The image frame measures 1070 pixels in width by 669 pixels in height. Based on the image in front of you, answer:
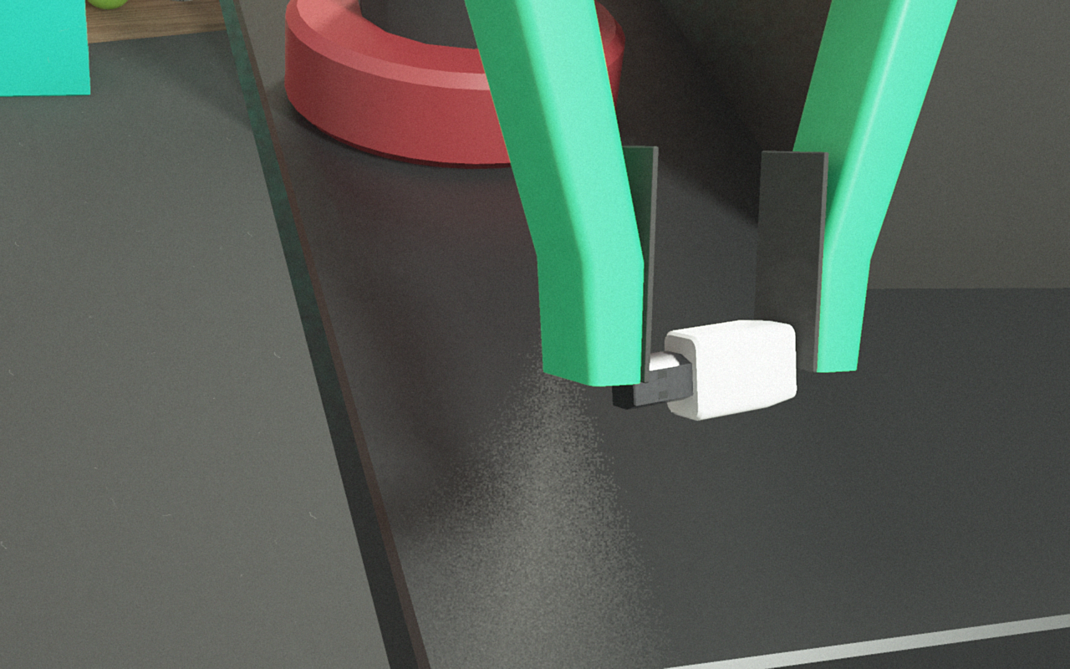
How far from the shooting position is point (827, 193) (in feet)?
0.83

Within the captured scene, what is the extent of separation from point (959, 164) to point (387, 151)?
18.7 cm

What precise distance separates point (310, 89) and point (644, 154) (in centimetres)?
29.1

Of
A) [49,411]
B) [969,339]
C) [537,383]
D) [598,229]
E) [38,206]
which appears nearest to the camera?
[598,229]

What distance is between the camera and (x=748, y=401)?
0.25 metres

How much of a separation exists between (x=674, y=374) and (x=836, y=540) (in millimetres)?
122

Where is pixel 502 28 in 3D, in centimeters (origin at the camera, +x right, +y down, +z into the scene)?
(-0.5, -4.7, 22.2)

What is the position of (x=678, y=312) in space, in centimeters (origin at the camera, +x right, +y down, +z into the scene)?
(4.3, -0.7, 43.0)

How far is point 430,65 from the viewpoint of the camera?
48.1 cm

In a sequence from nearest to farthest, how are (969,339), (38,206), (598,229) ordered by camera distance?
(598,229), (969,339), (38,206)

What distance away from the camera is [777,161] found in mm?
259

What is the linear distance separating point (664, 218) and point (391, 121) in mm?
97

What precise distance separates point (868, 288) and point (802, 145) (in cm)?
20.0

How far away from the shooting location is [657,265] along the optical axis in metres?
0.45

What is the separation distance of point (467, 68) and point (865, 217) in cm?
25.2

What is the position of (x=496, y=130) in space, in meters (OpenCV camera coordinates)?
(-0.013, -0.069, 0.487)

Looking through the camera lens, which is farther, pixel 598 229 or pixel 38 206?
pixel 38 206

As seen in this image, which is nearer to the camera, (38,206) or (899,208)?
(899,208)

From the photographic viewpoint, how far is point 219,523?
1.36 m

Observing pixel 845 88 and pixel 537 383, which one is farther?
pixel 537 383

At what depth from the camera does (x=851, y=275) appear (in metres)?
0.25

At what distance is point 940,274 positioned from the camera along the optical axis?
1.496ft

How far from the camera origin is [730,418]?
15.20 inches
